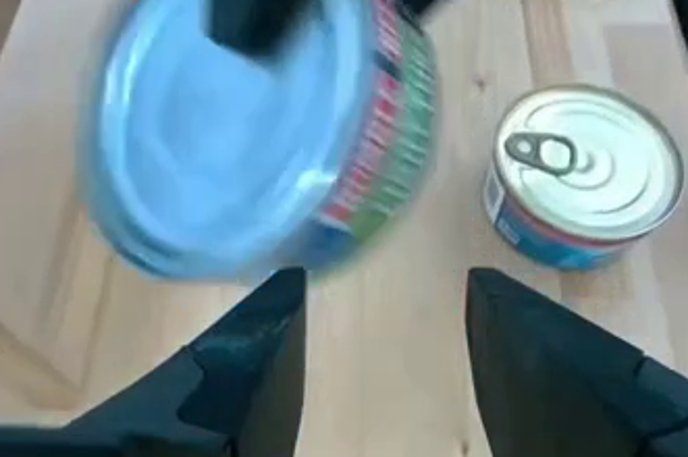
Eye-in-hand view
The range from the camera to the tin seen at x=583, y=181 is 30.5 centimeters.
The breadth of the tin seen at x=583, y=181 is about 8.1 centimeters.
